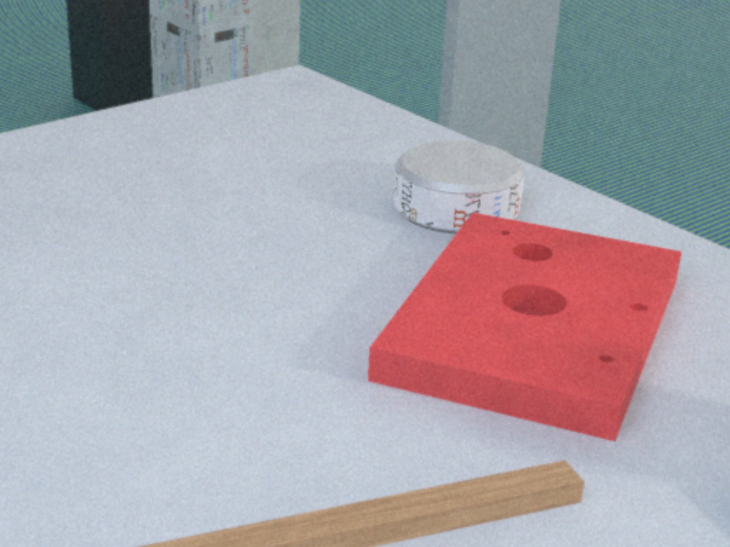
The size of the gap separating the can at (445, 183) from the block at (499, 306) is 7mm.
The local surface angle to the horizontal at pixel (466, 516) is 90 degrees.
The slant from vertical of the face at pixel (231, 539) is 90 degrees.
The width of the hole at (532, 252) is 24mm.
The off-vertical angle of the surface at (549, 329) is 90 degrees.
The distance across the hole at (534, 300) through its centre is 36mm.
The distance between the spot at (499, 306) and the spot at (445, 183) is 141mm.
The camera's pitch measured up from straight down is 63 degrees.
